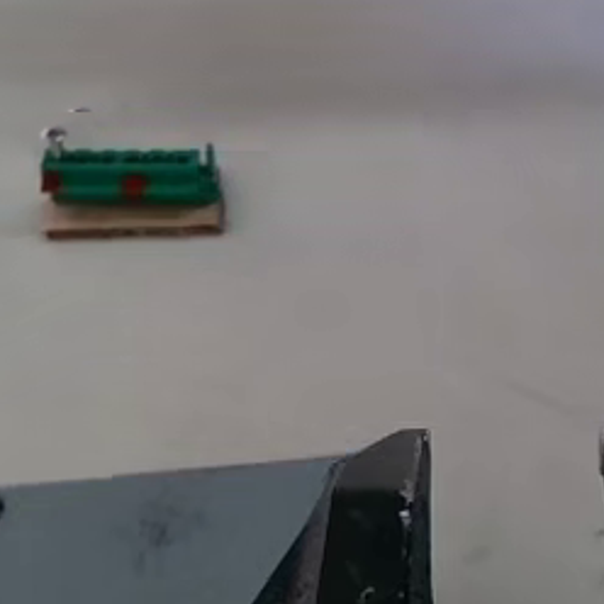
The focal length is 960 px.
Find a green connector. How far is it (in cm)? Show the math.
Location: (74, 176)
Opposite edges: (42, 167), (217, 171)
Apparent size = sqrt((217 - 42)**2 + (171 - 167)**2) = 175 px
Real size ~ 4.6 cm
Distance = focal length * real size / apparent size = 960 * 4.6 / 175 = 25.2 cm
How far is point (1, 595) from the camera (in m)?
0.147
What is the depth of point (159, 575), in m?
0.150
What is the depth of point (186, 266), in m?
0.260
